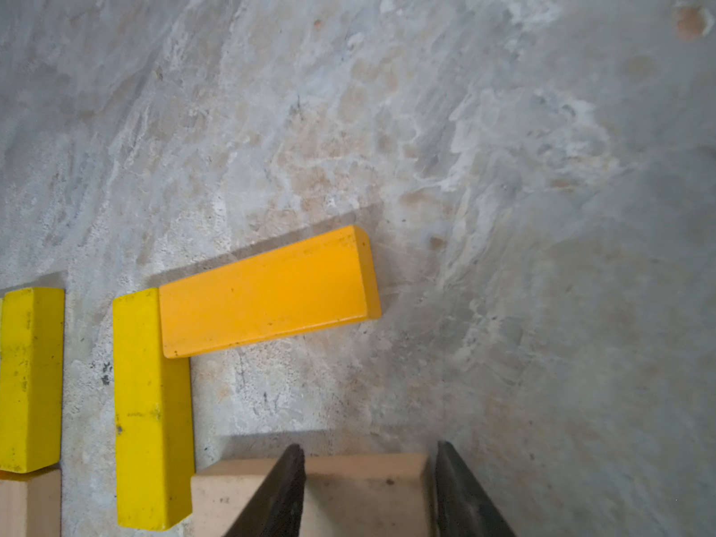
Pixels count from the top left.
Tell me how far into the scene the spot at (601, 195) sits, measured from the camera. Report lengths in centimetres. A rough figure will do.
9 centimetres, roughly.
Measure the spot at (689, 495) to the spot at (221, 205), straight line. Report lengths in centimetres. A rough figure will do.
My estimate is 19 centimetres.
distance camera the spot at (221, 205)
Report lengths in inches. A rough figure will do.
6 inches or so.
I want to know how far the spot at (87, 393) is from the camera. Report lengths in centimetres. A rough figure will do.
Close to 17 centimetres.
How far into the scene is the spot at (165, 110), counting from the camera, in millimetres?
169 millimetres from the camera.
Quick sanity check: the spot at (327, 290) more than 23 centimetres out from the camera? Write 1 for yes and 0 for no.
0
